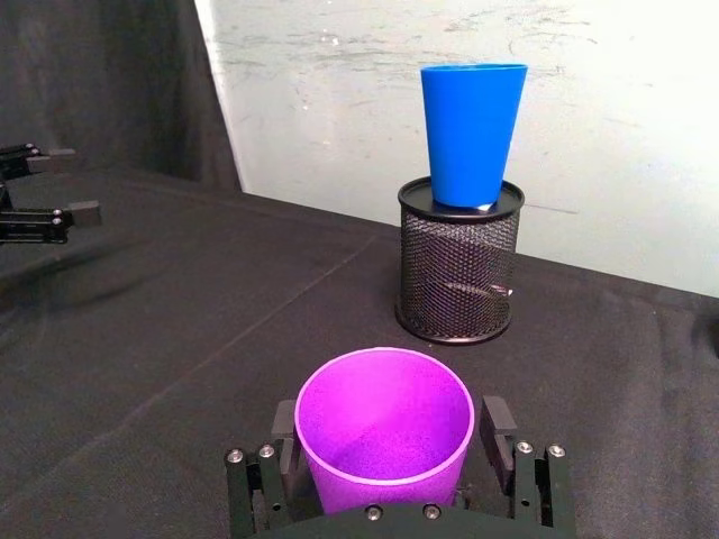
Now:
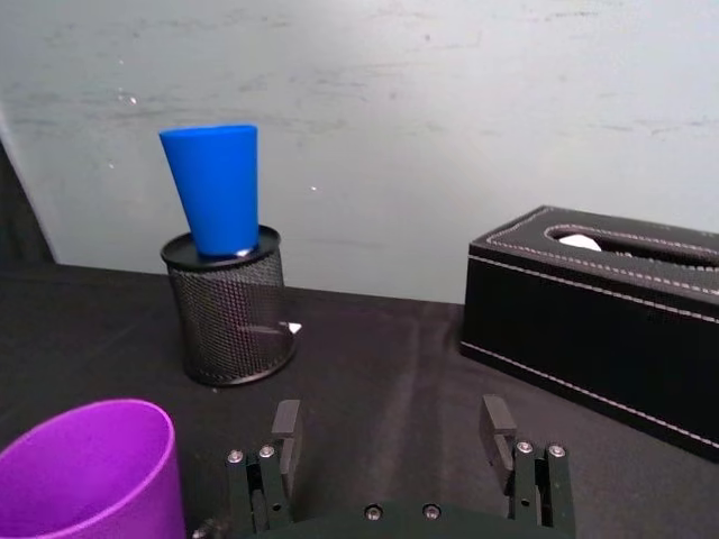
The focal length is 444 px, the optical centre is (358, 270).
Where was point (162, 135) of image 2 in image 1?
[427, 72]
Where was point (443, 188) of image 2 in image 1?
[676, 153]
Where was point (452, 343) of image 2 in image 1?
[703, 341]
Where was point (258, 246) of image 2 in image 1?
[497, 203]
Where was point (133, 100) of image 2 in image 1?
[335, 41]
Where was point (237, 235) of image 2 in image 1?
[479, 188]
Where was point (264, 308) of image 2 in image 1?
[497, 269]
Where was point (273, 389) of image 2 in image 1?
[491, 354]
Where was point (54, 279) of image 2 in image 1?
[259, 210]
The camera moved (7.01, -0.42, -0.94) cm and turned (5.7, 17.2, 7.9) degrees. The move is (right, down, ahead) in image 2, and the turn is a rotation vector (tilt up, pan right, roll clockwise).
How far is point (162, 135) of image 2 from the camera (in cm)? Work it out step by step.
In image 1: (427, 72)
Lens distortion: small
With the camera's turn undone = (427, 72) rotated by (-5.7, -17.2, -7.9) degrees = (269, 124)
Parallax in x = 269 − 162 = 107 px
Pixels from centre = 269 − 358 = -89 px
Depth = (focal length × move right − pixels from centre × move ahead) ÷ parallax = (444 × 7.01 − (-89) × (-0.94)) ÷ 107 = (3112.44 − 83.66) ÷ 107 = 3028.78 ÷ 107 = 28.3 cm
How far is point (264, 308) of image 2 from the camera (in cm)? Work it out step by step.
In image 1: (497, 269)
Lens distortion: small
With the camera's turn undone = (497, 269) rotated by (-5.7, -17.2, -7.9) degrees = (362, 303)
Parallax in x = 362 − 264 = 98 px
Pixels from centre = 362 − 358 = 4 px
Depth = (focal length × move right − pixels from centre × move ahead) ÷ parallax = (444 × 7.01 − 4 × (-0.94)) ÷ 98 = (3112.44 − (-3.76)) ÷ 98 = 3116.2 ÷ 98 = 31.8 cm
